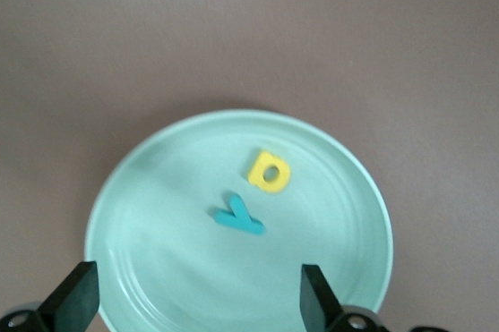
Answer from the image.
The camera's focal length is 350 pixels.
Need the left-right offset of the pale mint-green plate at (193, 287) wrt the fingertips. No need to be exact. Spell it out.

left by one centimetre

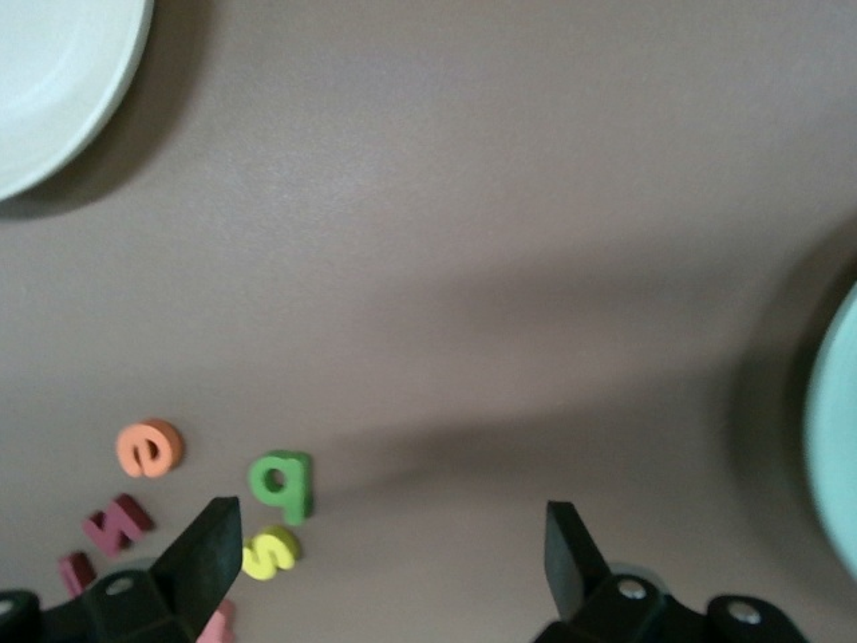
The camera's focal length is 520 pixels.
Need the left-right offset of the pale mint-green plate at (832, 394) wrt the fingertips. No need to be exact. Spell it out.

right by sixteen centimetres

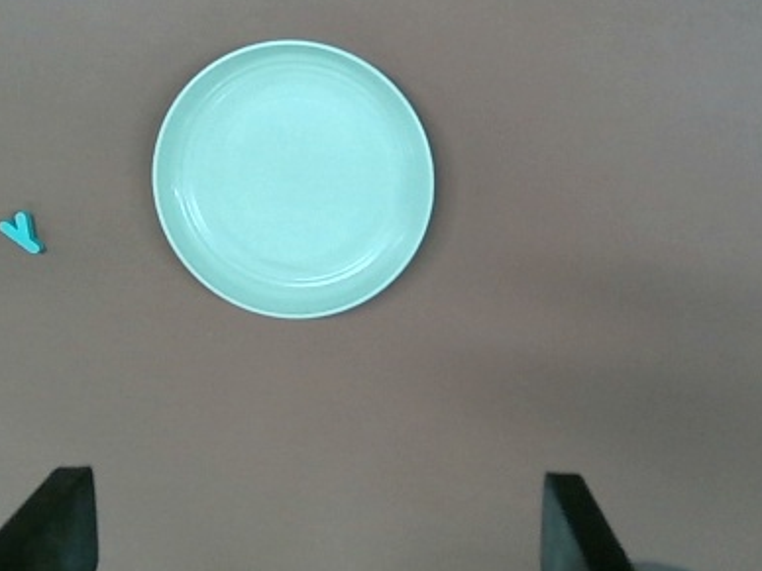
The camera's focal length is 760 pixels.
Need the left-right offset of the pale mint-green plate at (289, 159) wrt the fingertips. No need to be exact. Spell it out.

left by five centimetres

